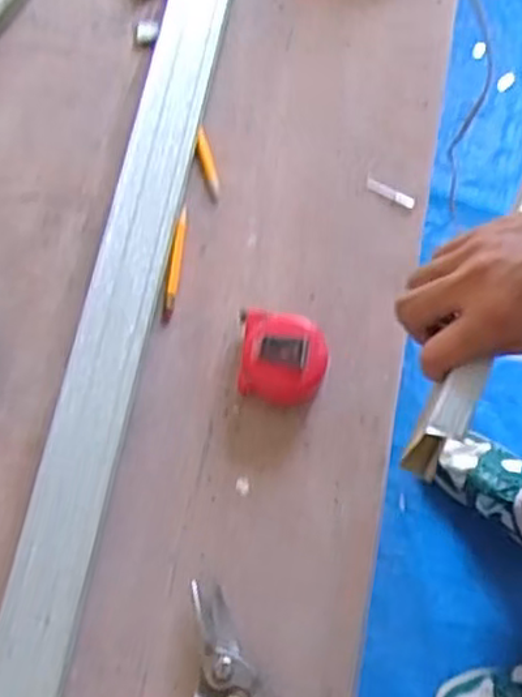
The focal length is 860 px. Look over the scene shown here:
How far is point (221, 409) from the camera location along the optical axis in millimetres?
636

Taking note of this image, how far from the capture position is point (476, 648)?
1.285 metres

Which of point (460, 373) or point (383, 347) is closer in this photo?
point (460, 373)

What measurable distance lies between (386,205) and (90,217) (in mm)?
241

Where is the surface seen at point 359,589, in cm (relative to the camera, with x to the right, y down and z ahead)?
(6.8, 16.7, 60.2)

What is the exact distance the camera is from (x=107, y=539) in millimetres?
593

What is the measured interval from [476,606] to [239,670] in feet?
2.713

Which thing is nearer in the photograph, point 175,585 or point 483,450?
point 175,585

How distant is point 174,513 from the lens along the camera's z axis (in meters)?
0.606

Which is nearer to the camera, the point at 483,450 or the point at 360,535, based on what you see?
the point at 360,535

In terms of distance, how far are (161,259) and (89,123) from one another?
0.499 feet

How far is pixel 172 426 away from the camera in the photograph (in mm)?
625

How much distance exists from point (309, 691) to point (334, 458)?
0.516 ft

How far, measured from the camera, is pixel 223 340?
2.142 ft

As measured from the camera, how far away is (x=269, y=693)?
576mm

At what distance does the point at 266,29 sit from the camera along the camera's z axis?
744 mm

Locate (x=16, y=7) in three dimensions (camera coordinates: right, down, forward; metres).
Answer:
(-0.218, -0.303, 0.747)

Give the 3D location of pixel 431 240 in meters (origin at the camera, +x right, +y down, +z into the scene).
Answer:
(0.301, -0.191, 1.517)

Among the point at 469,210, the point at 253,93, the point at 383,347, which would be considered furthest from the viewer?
the point at 469,210

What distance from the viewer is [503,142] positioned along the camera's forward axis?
5.077ft

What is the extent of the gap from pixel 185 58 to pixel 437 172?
2.943 ft

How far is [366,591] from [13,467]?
0.865ft

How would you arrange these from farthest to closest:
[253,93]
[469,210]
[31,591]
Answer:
[469,210] → [253,93] → [31,591]
